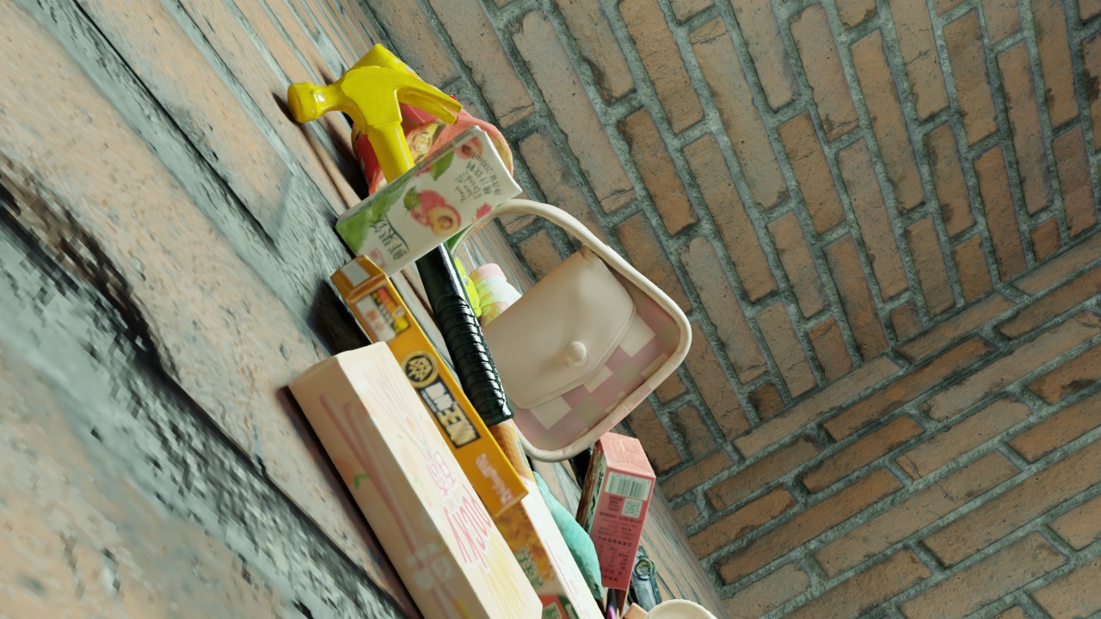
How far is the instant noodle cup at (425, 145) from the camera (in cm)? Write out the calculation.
Endpoints: (356, 153), (502, 133)
Physical size: about 14.0 cm
Apparent size = sqrt((502 - 356)^2 + (153 - 133)^2) = 147 px
Focal length: about 790 px
Distance = focal length * physical size / apparent size = 790 * 14.0 / 147 = 75.2 cm
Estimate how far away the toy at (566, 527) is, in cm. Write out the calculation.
Endpoints: (536, 471), (602, 599)
Physical size: about 11.4 cm
Apparent size = sqrt((602 - 536)^2 + (599 - 471)^2) = 144 px
Distance = focal length * physical size / apparent size = 790 * 11.4 / 144 = 62.5 cm
